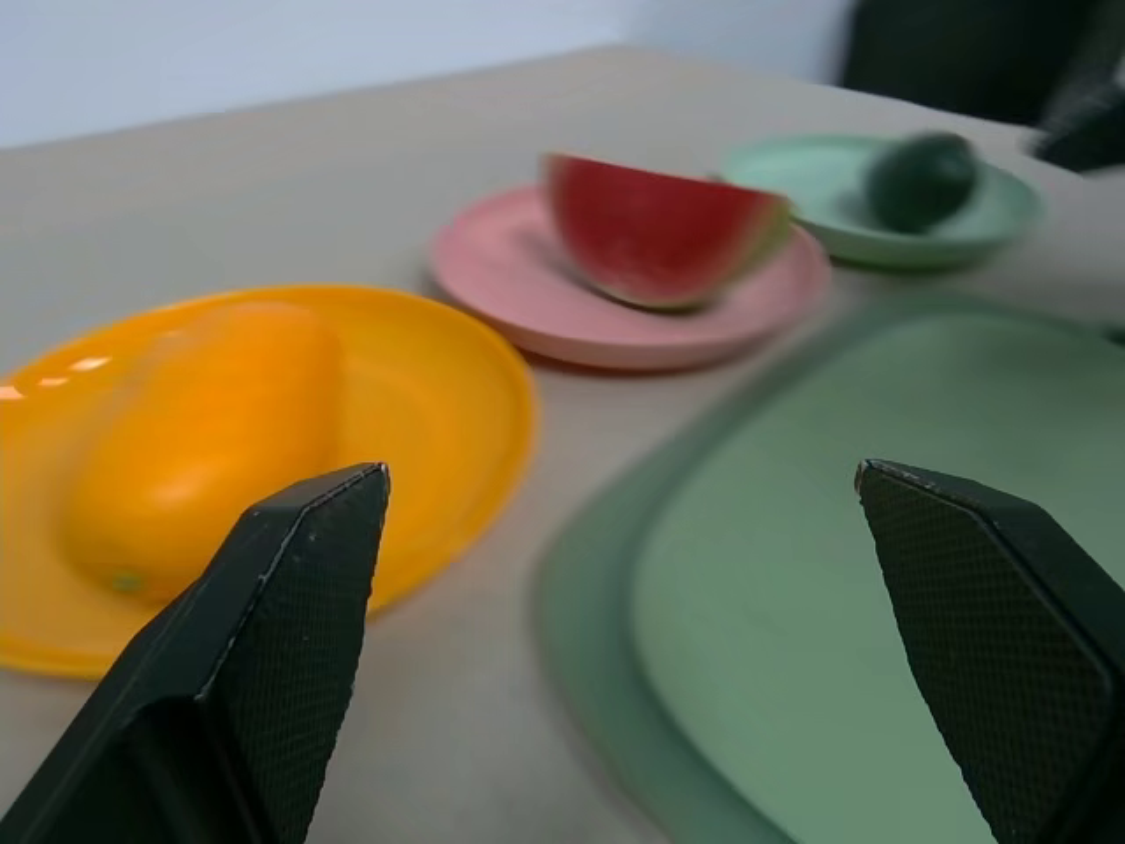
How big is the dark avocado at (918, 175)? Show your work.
Actual size ~ 5.0 cm
Opposite edges: (901, 142), (943, 220)
Apparent size = sqrt((943 - 901)**2 + (220 - 142)**2) = 89 px
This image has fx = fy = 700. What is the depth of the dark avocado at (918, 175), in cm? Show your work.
Distance from the camera = focal length * actual size / apparent size = 700 * 5.0 / 89 = 39.3 cm
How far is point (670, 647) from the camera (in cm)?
18.1
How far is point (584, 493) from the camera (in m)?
0.23
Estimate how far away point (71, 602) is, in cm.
18.6
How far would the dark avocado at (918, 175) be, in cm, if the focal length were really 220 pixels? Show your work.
Distance from the camera = focal length * actual size / apparent size = 220 * 5.0 / 89 = 12.4 cm
